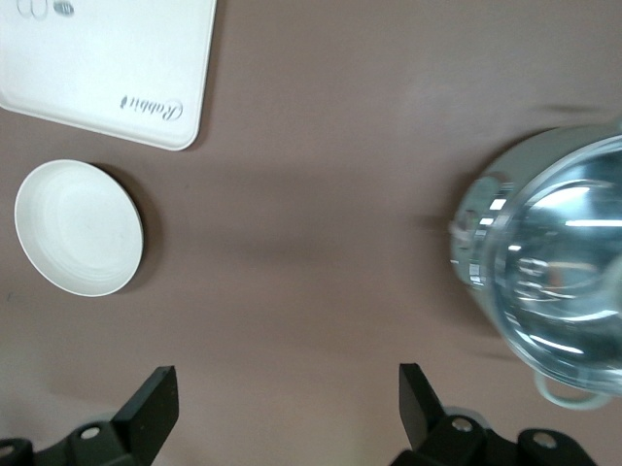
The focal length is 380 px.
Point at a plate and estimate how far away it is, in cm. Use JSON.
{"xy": [78, 228], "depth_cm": 55.4}
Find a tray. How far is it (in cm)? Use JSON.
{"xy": [107, 68], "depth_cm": 47.8}
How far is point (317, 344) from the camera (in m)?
0.53
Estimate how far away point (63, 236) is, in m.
0.56
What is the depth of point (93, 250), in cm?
56.1
